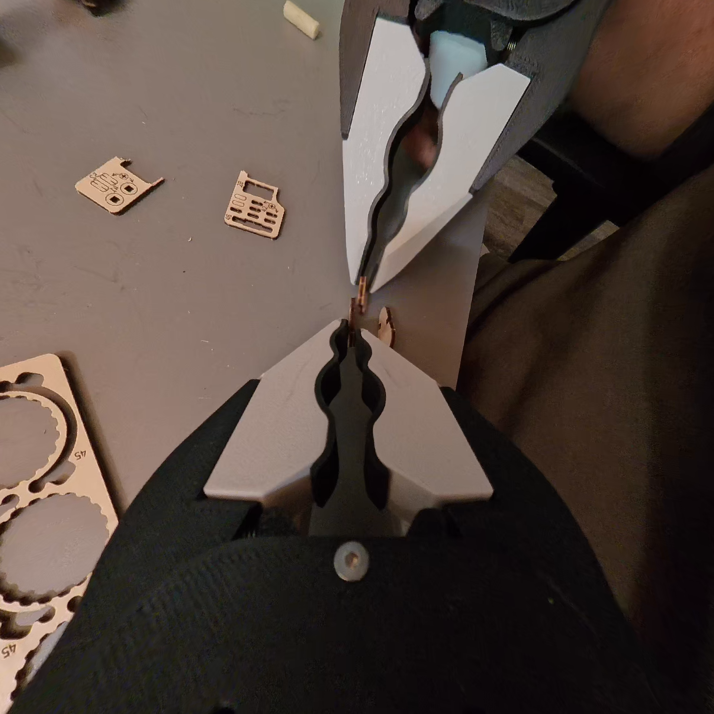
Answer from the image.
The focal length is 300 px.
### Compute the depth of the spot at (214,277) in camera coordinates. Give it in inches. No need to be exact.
6 in.

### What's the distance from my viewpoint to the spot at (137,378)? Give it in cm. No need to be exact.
13 cm.

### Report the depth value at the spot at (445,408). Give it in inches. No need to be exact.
3 in.

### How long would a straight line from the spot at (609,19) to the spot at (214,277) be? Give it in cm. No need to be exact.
28 cm.

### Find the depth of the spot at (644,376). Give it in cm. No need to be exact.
14 cm.

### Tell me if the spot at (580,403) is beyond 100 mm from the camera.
Yes.

